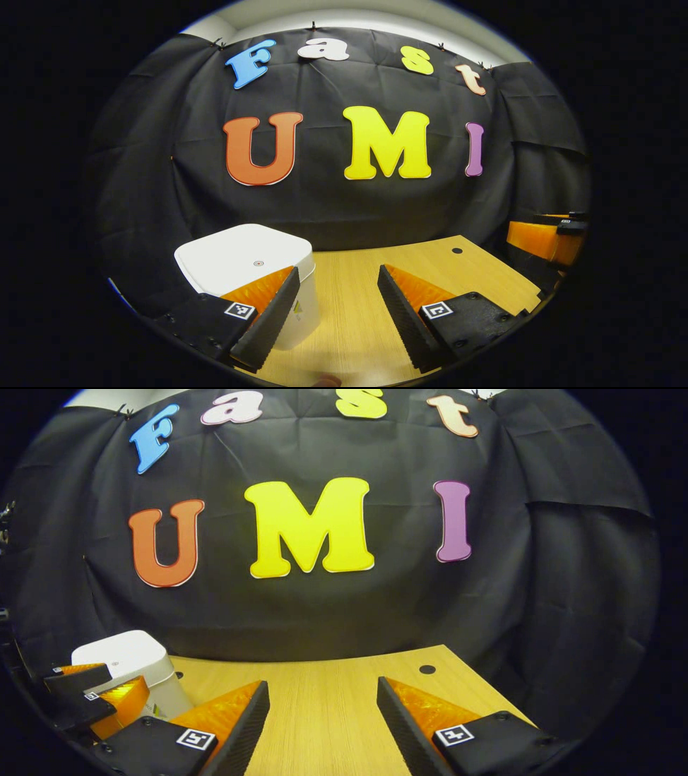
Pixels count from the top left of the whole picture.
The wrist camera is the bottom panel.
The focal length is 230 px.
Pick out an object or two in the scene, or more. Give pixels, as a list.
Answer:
- bin (127, 661)

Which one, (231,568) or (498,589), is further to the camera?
(498,589)

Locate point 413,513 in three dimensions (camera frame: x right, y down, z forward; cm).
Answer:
(22.2, -24.3, 66.2)

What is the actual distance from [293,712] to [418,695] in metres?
0.48

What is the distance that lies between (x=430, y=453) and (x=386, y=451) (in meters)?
0.17

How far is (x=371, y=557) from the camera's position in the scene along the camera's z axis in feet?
2.16

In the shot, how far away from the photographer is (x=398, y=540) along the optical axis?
66.5 cm

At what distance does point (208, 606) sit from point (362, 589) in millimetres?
483

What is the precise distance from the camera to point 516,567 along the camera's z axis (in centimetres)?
76.6

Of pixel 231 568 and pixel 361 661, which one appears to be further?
pixel 361 661

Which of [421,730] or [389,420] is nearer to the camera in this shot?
[421,730]

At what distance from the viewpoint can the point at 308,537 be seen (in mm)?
620

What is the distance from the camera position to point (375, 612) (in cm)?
70.9

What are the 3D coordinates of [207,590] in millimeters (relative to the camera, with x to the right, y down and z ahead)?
(-416, 31, 610)

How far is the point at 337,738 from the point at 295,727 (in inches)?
4.06

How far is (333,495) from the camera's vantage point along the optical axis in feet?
2.01

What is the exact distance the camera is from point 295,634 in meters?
0.69

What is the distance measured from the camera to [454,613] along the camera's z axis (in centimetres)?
76.0
